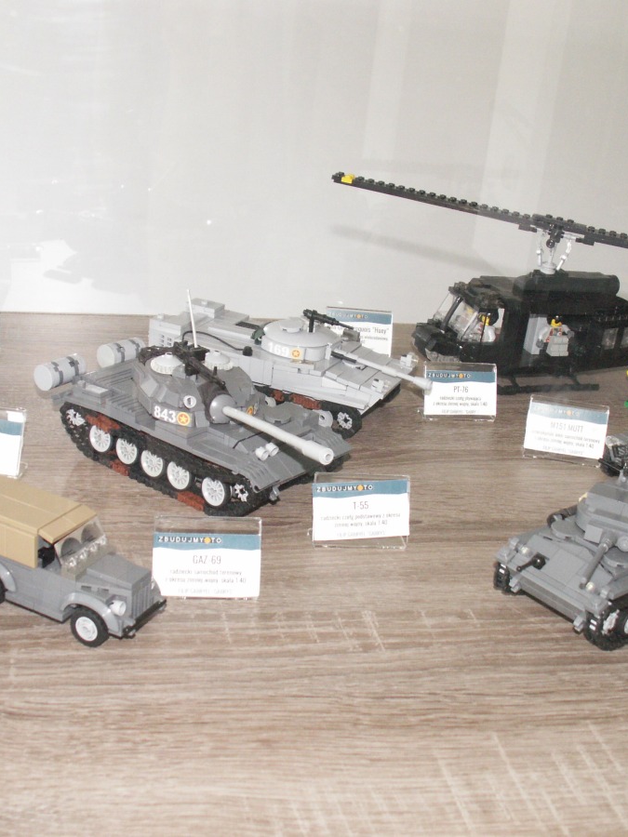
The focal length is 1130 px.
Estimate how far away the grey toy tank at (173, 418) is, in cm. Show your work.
Edges: (35, 369), (349, 452)
Real size ≈ 19.4 cm
Size in pixels = √((349 - 35)² + (452 - 369)²) = 325 px
Distance from the camera = focal length × real size / size in pixels = 1130 × 19.4 / 325 = 67.5 cm
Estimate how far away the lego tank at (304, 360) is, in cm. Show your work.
Edges: (149, 322), (427, 387)
Real size ≈ 20.2 cm
Size in pixels = √((427 - 149)² + (387 - 322)²) = 285 px
Distance from the camera = focal length × real size / size in pixels = 1130 × 20.2 / 285 = 80.1 cm
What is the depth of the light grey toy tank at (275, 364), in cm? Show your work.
Edges: (149, 322), (428, 384)
Real size ≈ 20.2 cm
Size in pixels = √((428 - 149)² + (384 - 322)²) = 286 px
Distance from the camera = focal length × real size / size in pixels = 1130 × 20.2 / 286 = 79.8 cm
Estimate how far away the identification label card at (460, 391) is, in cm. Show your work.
Edges: (423, 393), (497, 393)
Real size ≈ 5.3 cm
Size in pixels = 497 - 423 = 74 px
Distance from the camera = focal length × real size / size in pixels = 1130 × 5.3 / 74 = 80.9 cm
